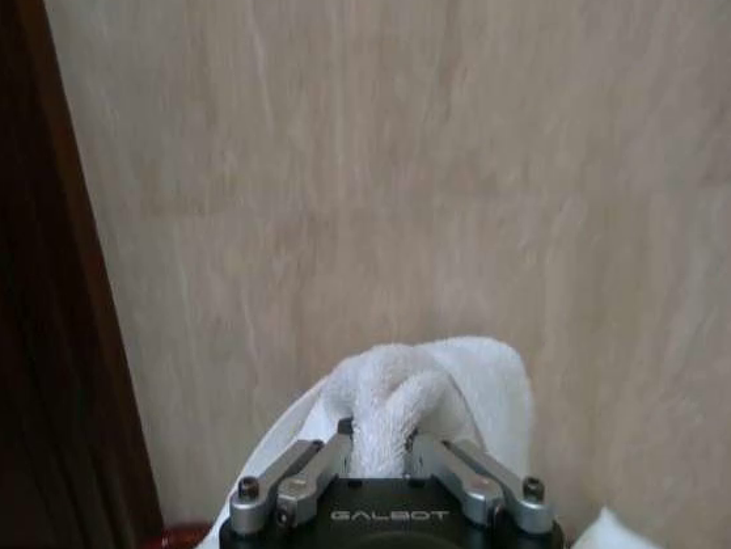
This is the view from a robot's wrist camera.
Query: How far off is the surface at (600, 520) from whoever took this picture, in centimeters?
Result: 33.7
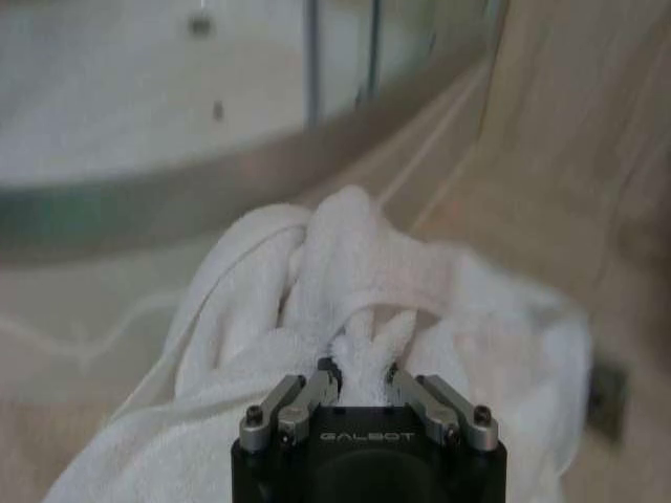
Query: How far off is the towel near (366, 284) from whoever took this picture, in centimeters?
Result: 20.1
